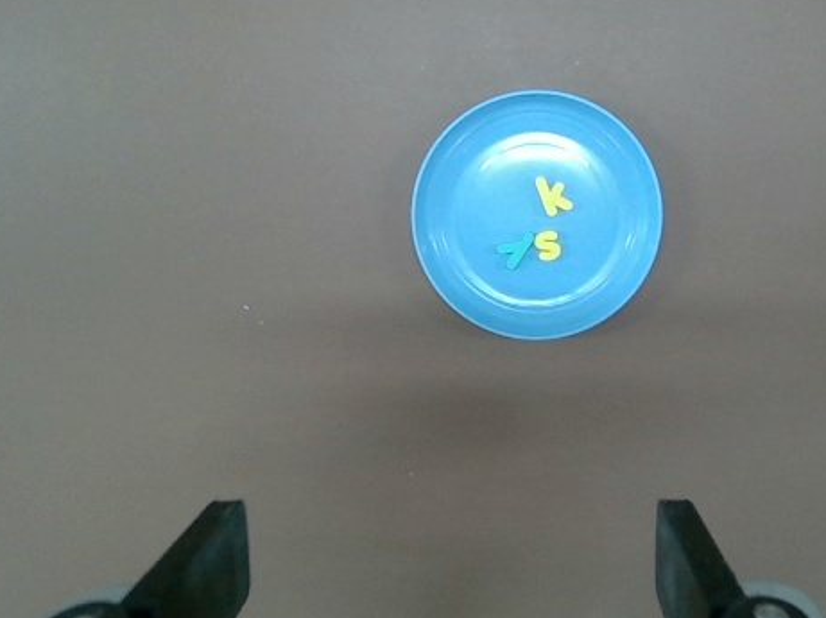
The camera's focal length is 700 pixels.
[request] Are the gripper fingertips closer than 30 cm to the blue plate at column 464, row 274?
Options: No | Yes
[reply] No
